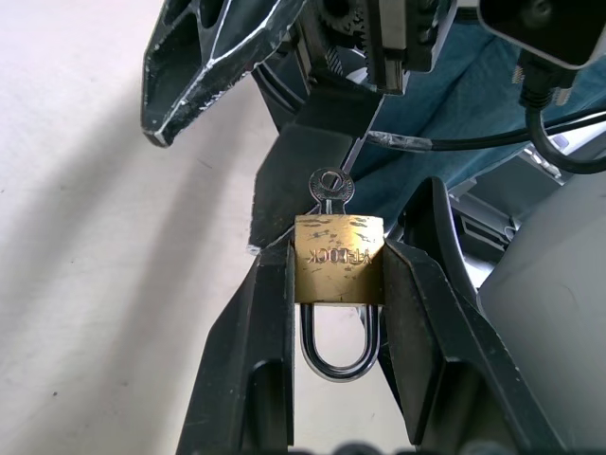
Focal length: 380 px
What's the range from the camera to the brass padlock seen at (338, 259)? 0.093 m.
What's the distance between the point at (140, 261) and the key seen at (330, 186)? 0.125 m.
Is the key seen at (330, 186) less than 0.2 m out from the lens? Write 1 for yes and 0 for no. 1
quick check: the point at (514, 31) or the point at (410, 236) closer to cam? The point at (514, 31).
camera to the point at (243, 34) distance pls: 0.073 m.
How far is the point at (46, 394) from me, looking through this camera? 0.143 m.
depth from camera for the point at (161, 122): 0.072 m.
